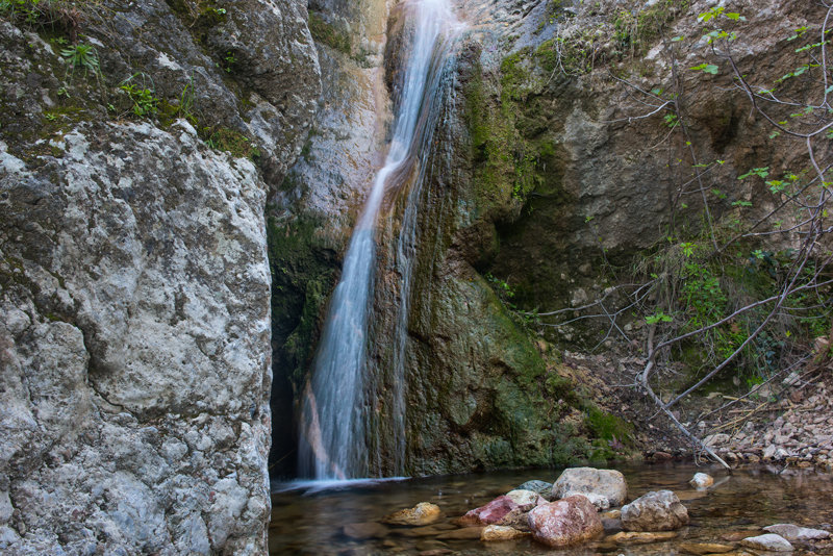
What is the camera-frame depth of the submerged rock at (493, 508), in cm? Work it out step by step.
Edge pixels: (466, 513), (519, 509)
Physical size across the view ≈ 35.2 cm
Apparent size = √((519 − 466)² + (513 − 509)²) = 53 px
Focal length ≈ 500 px
Depth = focal length × physical size / apparent size = 500 × 35.2 / 53 = 332.1 cm
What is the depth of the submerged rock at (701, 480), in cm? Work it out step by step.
Edge pixels: (689, 480), (714, 480)
Physical size across the view ≈ 18.4 cm
Apparent size = 714 − 689 = 25 px
Depth = focal length × physical size / apparent size = 500 × 18.4 / 25 = 368.0 cm
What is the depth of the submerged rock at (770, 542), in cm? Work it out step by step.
Edge pixels: (741, 543), (793, 547)
Physical size across the view ≈ 25.1 cm
Apparent size = √((793 − 741)² + (547 − 543)²) = 52 px
Depth = focal length × physical size / apparent size = 500 × 25.1 / 52 = 241.3 cm
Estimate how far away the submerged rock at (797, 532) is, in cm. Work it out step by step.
Edge pixels: (764, 527), (826, 539)
Physical size across the view ≈ 31.7 cm
Apparent size = √((826 − 764)² + (539 − 527)²) = 63 px
Depth = focal length × physical size / apparent size = 500 × 31.7 / 63 = 251.6 cm
